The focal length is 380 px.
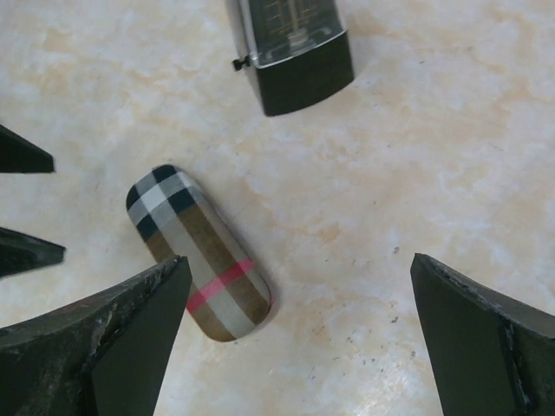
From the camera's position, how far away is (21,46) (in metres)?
0.416

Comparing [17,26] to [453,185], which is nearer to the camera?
[453,185]

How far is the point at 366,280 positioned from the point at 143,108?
0.874ft

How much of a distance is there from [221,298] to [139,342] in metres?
0.180

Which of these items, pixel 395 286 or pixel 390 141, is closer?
pixel 395 286

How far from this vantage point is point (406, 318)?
295mm

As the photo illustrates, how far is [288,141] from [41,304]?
0.860 feet

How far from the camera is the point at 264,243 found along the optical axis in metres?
0.327

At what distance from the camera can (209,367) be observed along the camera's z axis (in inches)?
12.22

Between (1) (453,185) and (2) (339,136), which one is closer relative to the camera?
(1) (453,185)

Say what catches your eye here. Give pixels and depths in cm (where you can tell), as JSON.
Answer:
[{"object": "black triangular case", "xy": [293, 52], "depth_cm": 29.2}, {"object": "plaid cylindrical case", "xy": [198, 260]}, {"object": "tabletop", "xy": [462, 130], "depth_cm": 32.3}]

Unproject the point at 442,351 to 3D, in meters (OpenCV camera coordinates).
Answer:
(0.051, 0.045, 0.111)

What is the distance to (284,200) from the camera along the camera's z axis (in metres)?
0.333

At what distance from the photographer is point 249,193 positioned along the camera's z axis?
1.115 ft

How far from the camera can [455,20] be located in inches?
13.76

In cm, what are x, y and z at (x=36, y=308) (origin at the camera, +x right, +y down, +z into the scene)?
(-21.1, 8.9, 34.5)

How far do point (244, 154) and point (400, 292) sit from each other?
0.602ft

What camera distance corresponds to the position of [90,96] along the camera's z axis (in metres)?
0.389
